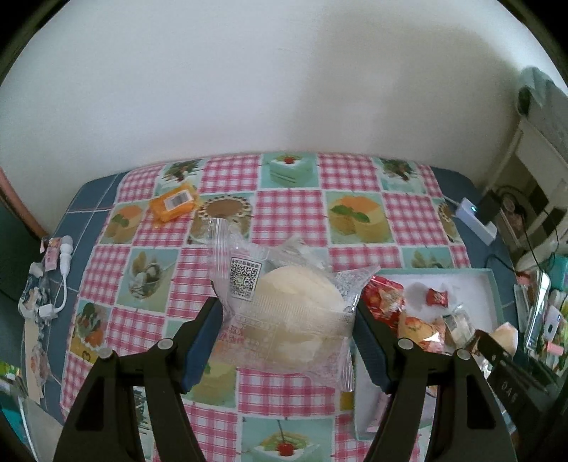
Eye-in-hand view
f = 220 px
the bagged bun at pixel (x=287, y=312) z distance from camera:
0.10 meters
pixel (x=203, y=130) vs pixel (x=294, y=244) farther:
Pixel (x=203, y=130)
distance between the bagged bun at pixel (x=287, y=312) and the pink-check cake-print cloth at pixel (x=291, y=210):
0.30 meters
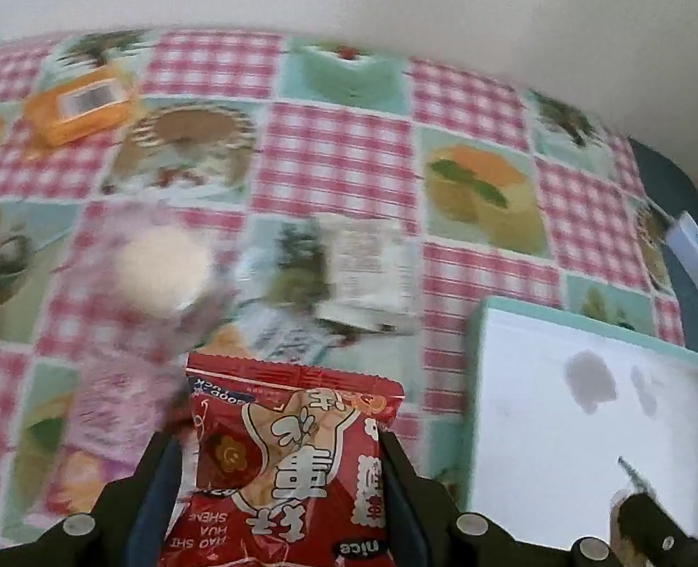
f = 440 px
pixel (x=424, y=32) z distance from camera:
0.41 meters
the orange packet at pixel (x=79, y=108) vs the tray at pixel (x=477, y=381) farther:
The orange packet
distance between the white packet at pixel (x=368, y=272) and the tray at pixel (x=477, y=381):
0.09 meters
